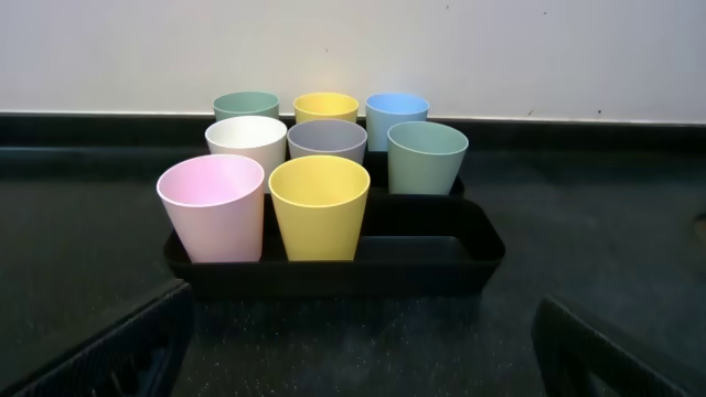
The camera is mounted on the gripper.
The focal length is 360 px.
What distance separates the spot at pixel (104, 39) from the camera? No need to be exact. around 17in
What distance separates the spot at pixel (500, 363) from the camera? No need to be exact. around 9in
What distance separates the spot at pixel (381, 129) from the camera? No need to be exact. around 16in
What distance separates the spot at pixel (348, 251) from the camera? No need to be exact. around 11in
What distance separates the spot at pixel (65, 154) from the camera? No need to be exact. around 18in
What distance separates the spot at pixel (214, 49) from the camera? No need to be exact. around 17in
